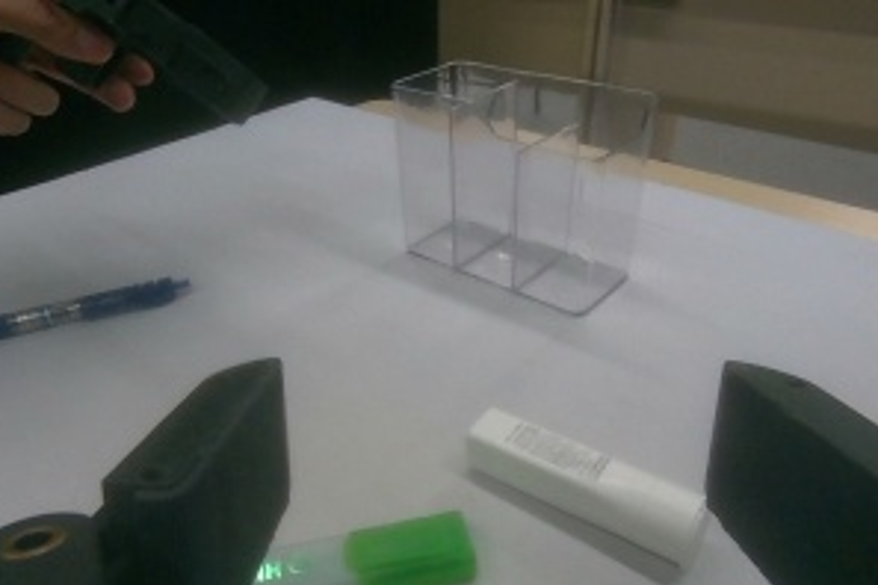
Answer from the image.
Prompt: Pushing the white eraser from its right side in the image, would it travel toward the middle or the edge of the photo?
Response: the middle

Prompt: In a list sorted by decreasing x-coordinate, would an object exactly at the image centre come before or after the white eraser?
Response: after

